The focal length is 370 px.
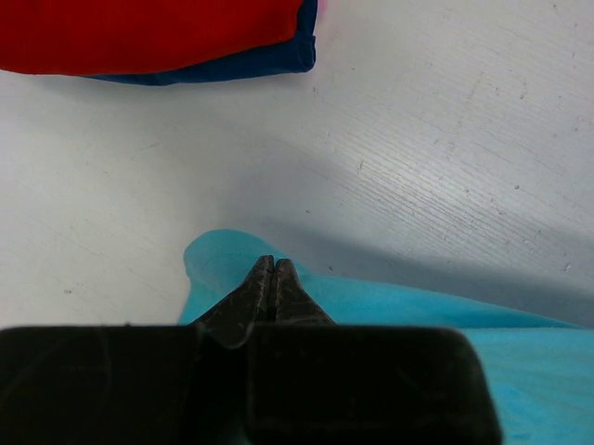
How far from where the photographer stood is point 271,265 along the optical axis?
0.133m

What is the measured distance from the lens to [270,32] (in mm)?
197

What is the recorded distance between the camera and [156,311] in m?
0.304

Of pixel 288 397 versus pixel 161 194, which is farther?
pixel 161 194

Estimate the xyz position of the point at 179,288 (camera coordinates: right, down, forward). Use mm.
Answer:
(-91, 52, 299)

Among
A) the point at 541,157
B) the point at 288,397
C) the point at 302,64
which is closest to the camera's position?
the point at 288,397

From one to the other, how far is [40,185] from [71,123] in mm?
60

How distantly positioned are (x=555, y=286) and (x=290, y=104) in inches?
9.28

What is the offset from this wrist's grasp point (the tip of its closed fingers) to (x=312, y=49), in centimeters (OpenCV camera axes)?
(1.9, -12.3, 6.8)

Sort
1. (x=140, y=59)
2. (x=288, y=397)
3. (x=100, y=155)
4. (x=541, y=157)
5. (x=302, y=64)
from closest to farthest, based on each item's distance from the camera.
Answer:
1. (x=288, y=397)
2. (x=140, y=59)
3. (x=302, y=64)
4. (x=541, y=157)
5. (x=100, y=155)

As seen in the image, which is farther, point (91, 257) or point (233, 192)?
point (91, 257)

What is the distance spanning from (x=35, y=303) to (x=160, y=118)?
7.79 inches

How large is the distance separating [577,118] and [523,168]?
4.6 centimetres

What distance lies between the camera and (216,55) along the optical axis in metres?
0.206

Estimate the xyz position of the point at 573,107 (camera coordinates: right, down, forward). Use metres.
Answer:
(0.192, -0.081, 0.244)

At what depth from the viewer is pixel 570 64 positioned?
0.241 m

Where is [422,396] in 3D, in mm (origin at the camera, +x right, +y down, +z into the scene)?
(11, 15, 31)

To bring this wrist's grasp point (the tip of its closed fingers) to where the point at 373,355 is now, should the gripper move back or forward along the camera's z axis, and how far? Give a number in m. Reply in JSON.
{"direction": "back", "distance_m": 0.116}

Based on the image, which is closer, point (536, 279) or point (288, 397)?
point (288, 397)

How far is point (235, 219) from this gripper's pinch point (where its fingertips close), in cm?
14.3

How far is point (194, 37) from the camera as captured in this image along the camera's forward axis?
0.637ft

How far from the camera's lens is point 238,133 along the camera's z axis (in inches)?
10.91

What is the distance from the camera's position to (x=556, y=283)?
0.263 m

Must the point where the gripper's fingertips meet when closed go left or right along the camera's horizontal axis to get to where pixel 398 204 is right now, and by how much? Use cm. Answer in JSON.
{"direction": "right", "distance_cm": 8.6}

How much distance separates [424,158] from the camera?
26.3cm

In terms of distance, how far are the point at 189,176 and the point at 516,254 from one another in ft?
0.827

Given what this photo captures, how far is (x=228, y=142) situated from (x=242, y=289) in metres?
0.194
